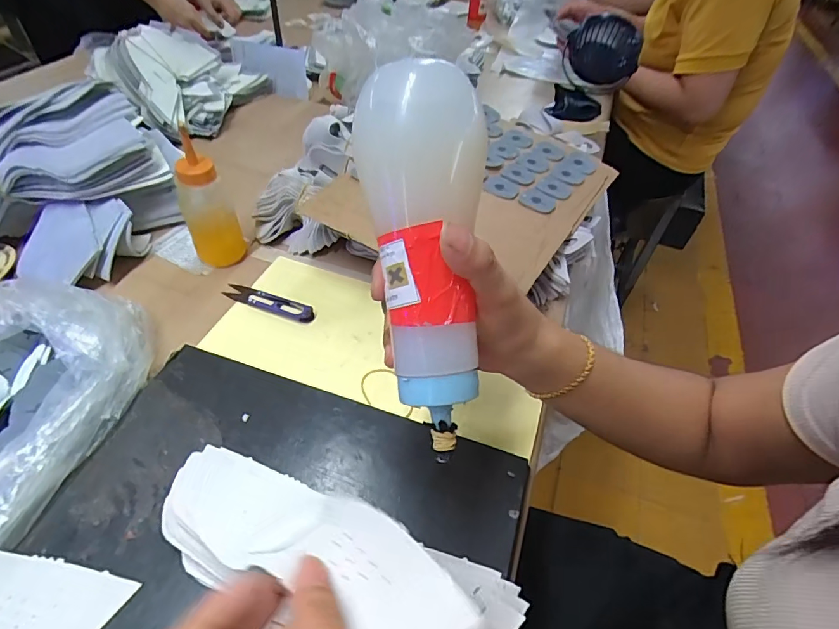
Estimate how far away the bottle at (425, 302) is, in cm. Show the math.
Opposite edges: (438, 60), (438, 460)
True size ≈ 22.2 cm
Apparent size = 460 - 60 = 400 px
Focal length ≈ 450 px
Depth = focal length × true size / apparent size = 450 × 22.2 / 400 = 25.0 cm
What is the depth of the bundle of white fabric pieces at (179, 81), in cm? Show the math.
Opposite edges: (88, 68), (271, 91)
True size ≈ 28.1 cm
Apparent size = √((271 - 88)² + (91 - 68)²) = 184 px
Depth = focal length × true size / apparent size = 450 × 28.1 / 184 = 68.7 cm
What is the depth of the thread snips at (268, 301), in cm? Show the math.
Opposite edges: (223, 292), (313, 319)
True size ≈ 9.6 cm
Apparent size = √((313 - 223)² + (319 - 292)²) = 94 px
Depth = focal length × true size / apparent size = 450 × 9.6 / 94 = 46.0 cm
